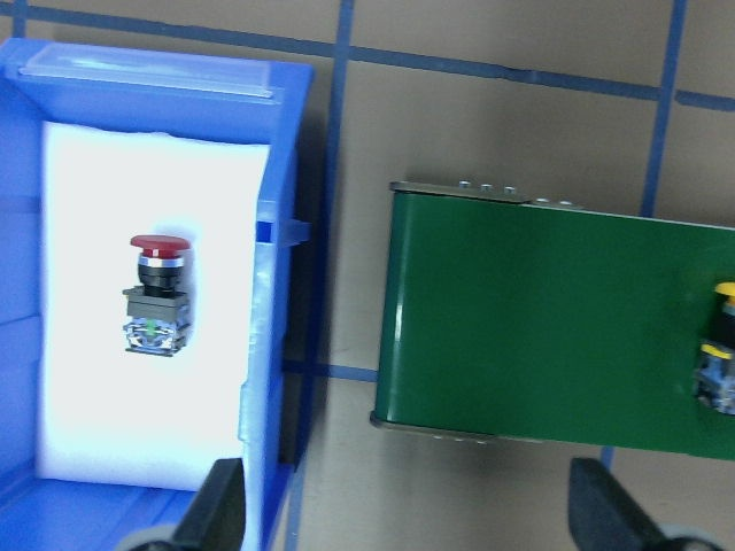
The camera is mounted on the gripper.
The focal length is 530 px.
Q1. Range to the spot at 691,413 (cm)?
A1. Roughly 34.5 cm from the viewpoint.

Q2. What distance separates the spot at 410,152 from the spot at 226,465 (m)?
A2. Best guess: 0.301 m.

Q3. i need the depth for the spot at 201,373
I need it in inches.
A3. I'd say 15.1 in.

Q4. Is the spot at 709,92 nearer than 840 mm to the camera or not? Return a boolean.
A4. True

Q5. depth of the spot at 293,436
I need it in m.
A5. 0.419 m.

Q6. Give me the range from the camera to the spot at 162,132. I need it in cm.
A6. The depth is 36.8 cm.

